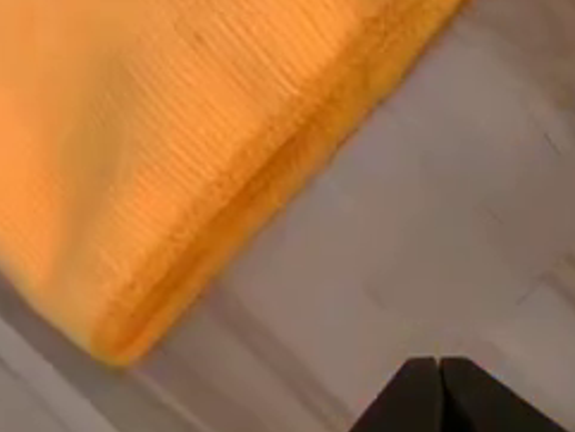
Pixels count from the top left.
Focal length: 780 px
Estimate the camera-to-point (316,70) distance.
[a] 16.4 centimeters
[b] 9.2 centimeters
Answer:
[a] 16.4 centimeters
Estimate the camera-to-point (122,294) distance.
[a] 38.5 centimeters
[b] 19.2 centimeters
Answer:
[b] 19.2 centimeters
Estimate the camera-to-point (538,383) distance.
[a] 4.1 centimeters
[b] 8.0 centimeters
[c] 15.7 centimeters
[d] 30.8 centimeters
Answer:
[c] 15.7 centimeters
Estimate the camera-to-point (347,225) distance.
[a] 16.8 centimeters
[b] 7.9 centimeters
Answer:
[a] 16.8 centimeters
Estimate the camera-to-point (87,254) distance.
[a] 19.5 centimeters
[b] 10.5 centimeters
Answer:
[a] 19.5 centimeters
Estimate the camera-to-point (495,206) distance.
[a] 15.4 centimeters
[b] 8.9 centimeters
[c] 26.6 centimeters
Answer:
[a] 15.4 centimeters
